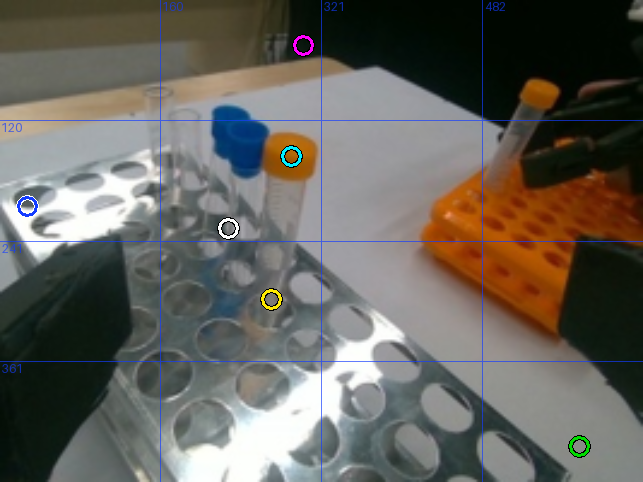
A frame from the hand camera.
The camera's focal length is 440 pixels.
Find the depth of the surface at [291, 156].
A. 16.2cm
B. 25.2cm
A
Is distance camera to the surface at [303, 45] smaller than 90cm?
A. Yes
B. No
B
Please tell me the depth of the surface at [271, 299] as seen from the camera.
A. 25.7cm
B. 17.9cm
B
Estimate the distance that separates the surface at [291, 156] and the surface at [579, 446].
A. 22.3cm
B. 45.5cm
A
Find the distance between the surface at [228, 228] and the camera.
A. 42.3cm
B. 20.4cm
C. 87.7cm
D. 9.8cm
B
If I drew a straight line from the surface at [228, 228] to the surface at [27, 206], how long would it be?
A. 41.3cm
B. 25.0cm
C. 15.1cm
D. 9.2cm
D
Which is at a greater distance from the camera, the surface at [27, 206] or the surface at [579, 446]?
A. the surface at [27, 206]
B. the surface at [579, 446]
B
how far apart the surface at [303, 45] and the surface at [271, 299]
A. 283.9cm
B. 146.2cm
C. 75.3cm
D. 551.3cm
B
